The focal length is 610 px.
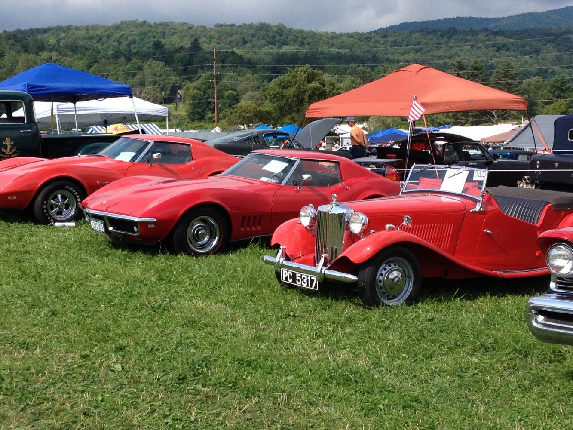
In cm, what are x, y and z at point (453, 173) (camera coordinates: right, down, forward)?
(185, -46, 676)

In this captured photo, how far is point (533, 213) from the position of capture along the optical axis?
681cm

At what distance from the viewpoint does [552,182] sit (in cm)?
983

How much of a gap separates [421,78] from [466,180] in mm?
6746

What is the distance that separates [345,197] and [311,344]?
3.90 metres

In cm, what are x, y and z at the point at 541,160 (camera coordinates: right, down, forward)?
(422, -91, 1011)

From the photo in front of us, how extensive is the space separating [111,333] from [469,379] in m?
2.69

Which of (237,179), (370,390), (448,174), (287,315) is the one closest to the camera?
(370,390)

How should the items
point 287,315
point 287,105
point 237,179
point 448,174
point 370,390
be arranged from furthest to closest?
point 287,105
point 237,179
point 448,174
point 287,315
point 370,390

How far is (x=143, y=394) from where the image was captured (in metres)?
3.72

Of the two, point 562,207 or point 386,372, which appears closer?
point 386,372

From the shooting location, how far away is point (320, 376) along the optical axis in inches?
161

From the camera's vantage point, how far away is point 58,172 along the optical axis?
932 cm

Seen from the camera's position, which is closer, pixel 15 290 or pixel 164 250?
pixel 15 290

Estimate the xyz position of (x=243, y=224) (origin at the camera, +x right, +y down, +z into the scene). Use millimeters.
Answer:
(-564, 120, 7877)

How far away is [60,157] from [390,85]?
22.8 feet

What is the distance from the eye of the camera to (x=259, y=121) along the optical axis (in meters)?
55.9

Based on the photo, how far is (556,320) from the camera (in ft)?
12.0

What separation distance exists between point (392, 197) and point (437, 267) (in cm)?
93

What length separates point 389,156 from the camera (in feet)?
44.8

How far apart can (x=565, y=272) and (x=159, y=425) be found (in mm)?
2606

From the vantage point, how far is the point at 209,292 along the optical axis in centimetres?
604

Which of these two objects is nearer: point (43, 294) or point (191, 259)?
point (43, 294)
